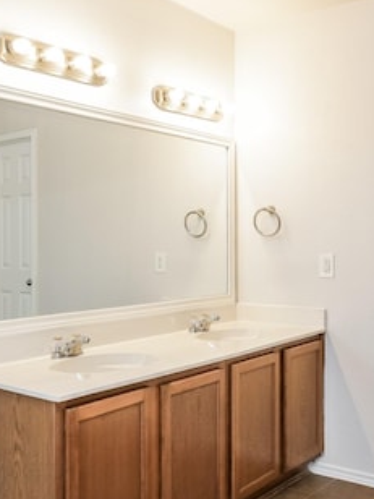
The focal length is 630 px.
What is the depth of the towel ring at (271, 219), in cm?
338.1
